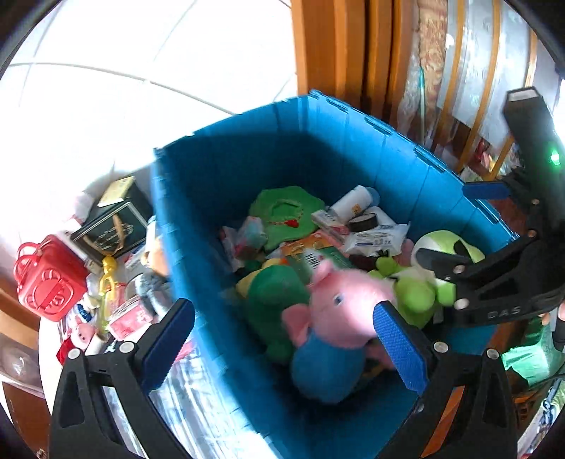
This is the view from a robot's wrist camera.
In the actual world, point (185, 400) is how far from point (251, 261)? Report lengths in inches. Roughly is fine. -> 15 in.
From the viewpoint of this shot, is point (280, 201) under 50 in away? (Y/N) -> Y.
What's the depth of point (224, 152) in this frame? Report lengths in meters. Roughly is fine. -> 0.46 m.
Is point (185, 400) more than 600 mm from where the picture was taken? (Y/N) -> N.
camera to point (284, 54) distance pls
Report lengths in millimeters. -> 514 mm.
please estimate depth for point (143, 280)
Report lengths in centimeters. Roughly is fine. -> 44 cm.
